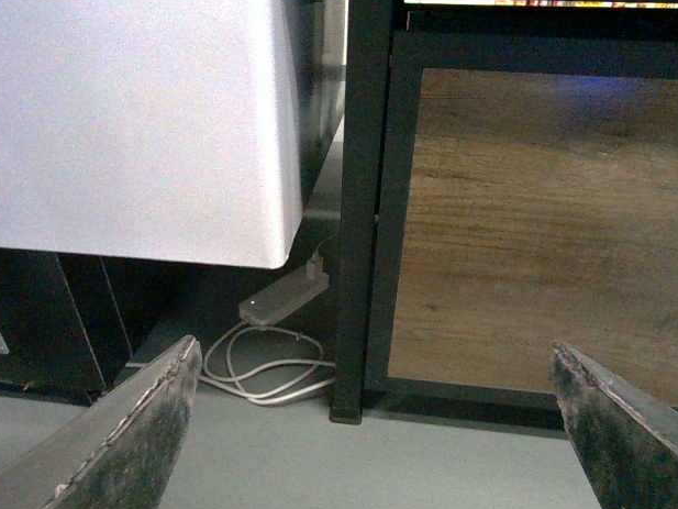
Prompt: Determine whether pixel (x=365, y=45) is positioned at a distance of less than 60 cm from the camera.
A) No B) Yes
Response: B

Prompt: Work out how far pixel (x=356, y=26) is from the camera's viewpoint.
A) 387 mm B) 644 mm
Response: A

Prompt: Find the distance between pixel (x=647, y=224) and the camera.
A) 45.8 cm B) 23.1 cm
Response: A

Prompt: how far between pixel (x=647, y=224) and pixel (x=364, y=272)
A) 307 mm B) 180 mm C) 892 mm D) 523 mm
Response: A

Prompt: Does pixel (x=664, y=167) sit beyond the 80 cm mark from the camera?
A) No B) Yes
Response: A

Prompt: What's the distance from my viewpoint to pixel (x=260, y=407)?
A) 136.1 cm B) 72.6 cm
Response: B

